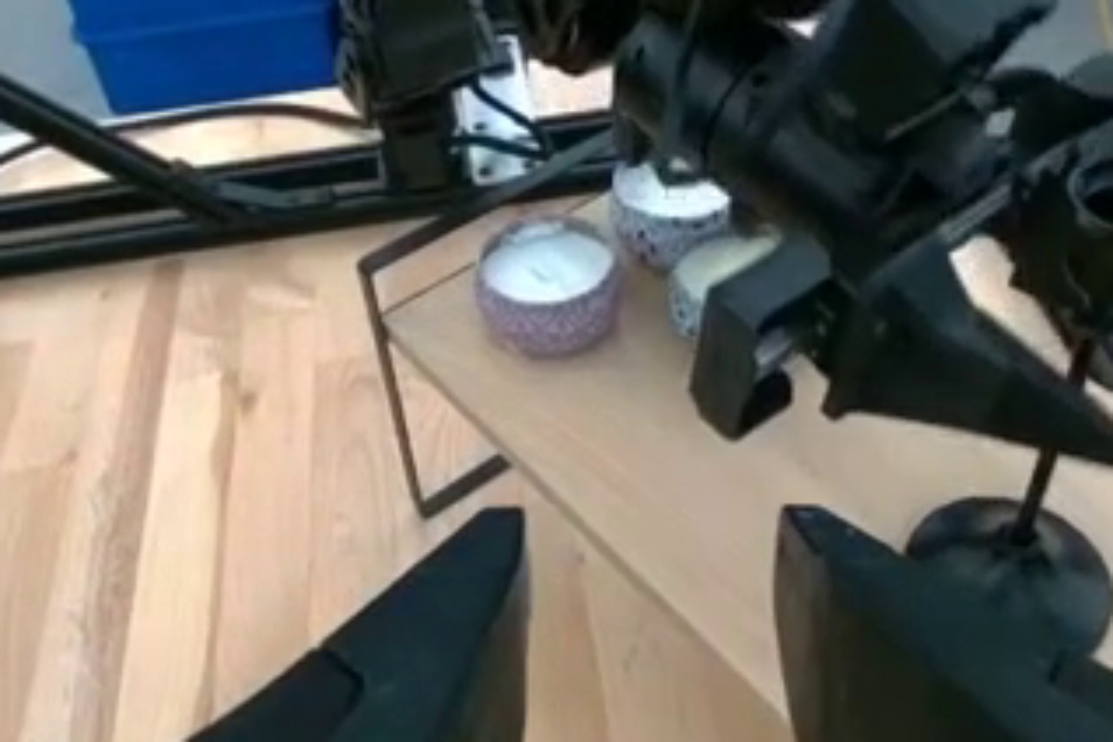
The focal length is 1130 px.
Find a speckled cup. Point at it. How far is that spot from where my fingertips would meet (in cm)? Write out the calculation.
Where the fingertips would meet: at (644, 548), depth ≈ 10.9 cm
Speckled cup: at (547, 327), depth ≈ 47.0 cm
Ahead = object depth − fingertip depth = 47.0 − 10.9 = 36.1 cm
Right of the fingertips ≈ -0.5 cm
Down from the fingertips ≈ -3.0 cm
Distance = √(ahead² + right² + down²) = √(36.1² + (-0.5)² + (-3.0)²) = 36.2 cm
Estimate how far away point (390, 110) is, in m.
0.749
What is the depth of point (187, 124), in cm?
92.9
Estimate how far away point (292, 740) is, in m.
0.062
